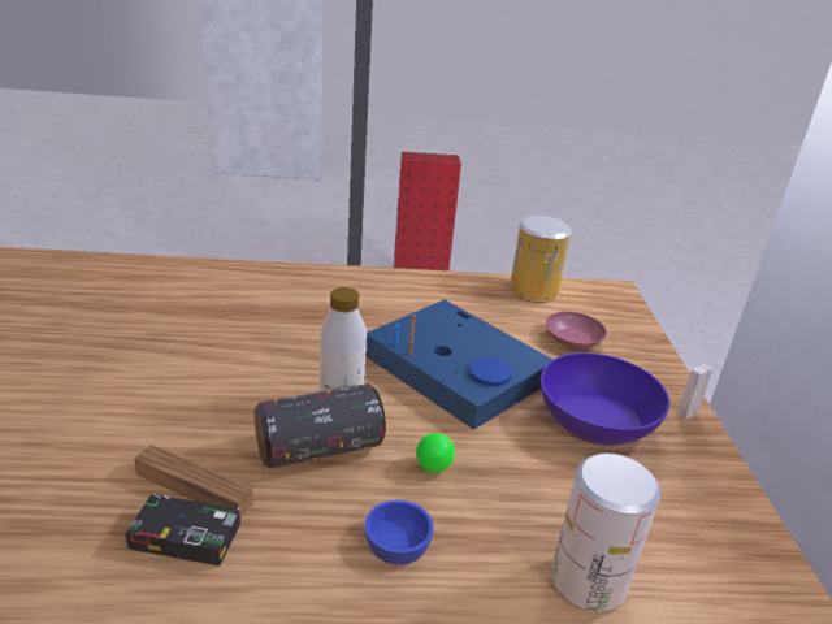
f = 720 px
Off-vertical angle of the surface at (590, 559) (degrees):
0°
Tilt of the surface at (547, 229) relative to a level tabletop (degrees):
2°
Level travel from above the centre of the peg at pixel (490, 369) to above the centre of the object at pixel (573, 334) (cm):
19.2 centimeters
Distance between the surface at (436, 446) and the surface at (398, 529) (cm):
9.2 centimeters
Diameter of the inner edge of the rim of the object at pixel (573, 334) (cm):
7.9 centimeters
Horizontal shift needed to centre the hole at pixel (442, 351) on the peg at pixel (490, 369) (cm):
6.8 centimeters
